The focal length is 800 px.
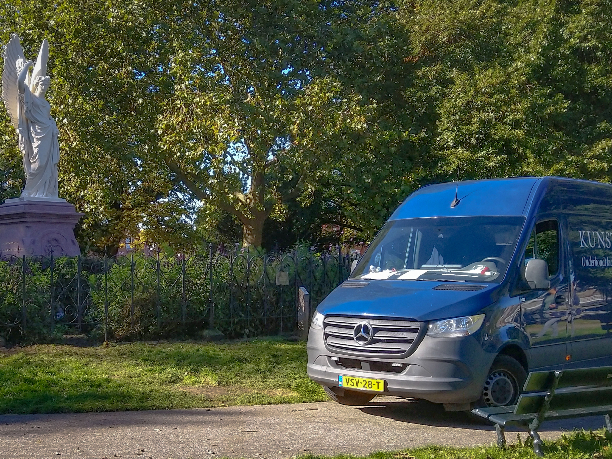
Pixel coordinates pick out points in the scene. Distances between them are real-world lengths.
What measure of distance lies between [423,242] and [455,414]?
1.87m

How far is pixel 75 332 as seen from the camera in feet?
42.5

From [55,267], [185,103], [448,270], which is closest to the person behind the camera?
[448,270]

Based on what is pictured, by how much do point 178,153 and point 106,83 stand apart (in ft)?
11.2

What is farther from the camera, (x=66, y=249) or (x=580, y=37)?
(x=580, y=37)

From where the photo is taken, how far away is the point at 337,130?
19.0 metres

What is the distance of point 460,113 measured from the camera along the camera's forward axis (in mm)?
19825

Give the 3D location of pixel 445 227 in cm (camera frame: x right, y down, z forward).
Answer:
(153, -3, 878)

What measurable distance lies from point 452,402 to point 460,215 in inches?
87.5

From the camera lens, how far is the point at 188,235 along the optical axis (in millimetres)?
31872

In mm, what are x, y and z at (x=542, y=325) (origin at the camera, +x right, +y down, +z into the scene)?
(2444, 994, 8220)

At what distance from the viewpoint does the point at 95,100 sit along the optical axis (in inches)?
849

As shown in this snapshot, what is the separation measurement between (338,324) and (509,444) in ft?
7.16

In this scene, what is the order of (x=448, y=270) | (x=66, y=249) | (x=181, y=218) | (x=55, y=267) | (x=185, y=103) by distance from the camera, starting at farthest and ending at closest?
1. (x=181, y=218)
2. (x=185, y=103)
3. (x=66, y=249)
4. (x=55, y=267)
5. (x=448, y=270)

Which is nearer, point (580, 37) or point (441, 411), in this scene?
point (441, 411)

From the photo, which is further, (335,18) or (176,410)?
(335,18)

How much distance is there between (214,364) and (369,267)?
3.03 meters

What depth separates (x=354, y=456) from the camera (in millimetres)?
6280

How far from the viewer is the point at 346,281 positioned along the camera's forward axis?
9074 mm

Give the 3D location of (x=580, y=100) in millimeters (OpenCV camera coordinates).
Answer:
(7300, -3428, 21036)

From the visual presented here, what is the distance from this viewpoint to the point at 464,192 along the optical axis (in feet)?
29.8

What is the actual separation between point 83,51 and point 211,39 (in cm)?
345

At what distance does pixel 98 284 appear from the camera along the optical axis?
12.9m
